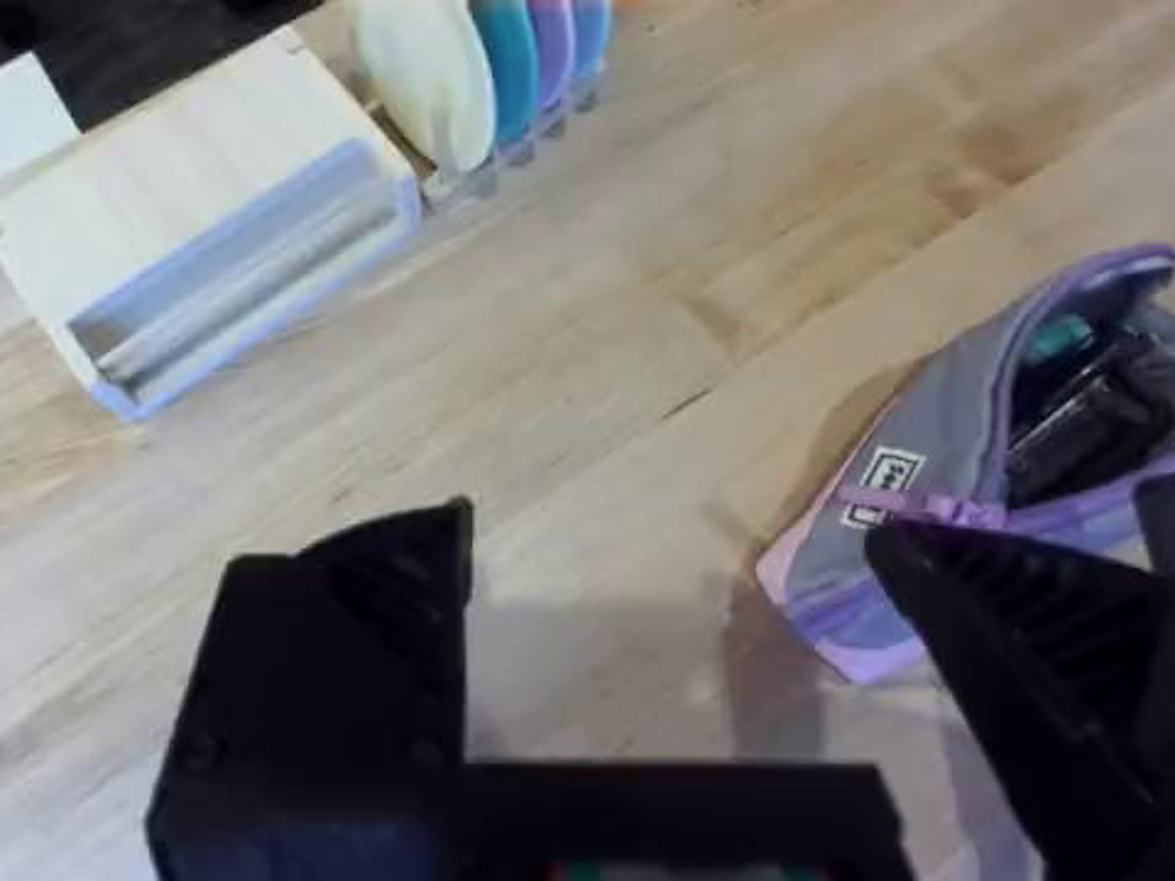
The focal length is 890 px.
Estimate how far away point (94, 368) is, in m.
0.410
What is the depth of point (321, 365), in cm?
45.6
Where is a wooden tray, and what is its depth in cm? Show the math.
Position in the image: (201, 233)
Edge pixels: (42, 327), (365, 110)
Apparent size = sqrt((365 - 42)^2 + (327 - 110)^2) = 389 px
True size: about 18.5 cm
Depth = focal length * true size / apparent size = 890 * 18.5 / 389 = 42.3 cm
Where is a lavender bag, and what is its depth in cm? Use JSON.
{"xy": [973, 490], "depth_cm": 33.6}
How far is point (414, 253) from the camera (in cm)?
47.2
